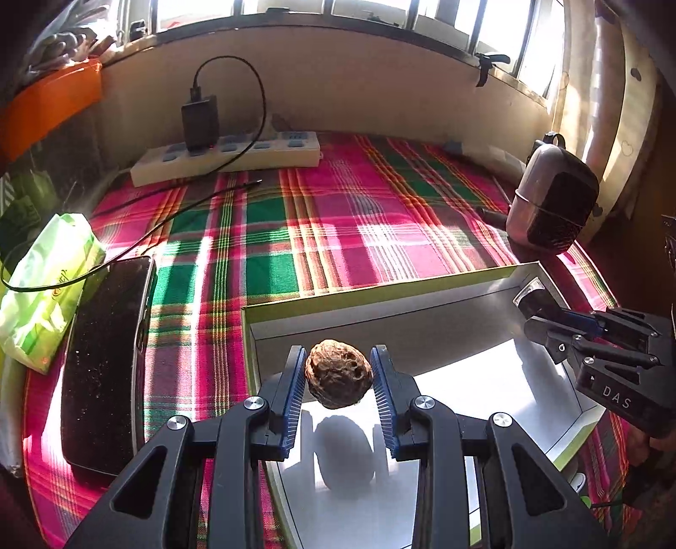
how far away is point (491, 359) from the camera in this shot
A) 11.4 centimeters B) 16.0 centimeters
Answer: B
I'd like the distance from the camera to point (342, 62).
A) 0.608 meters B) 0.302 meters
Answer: B
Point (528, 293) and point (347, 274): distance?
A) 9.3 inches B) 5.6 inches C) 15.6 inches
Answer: B
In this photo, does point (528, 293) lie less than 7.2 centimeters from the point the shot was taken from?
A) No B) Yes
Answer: A
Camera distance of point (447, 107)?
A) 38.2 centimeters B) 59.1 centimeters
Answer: A
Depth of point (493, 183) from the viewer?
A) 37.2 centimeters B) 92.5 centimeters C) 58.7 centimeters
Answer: A
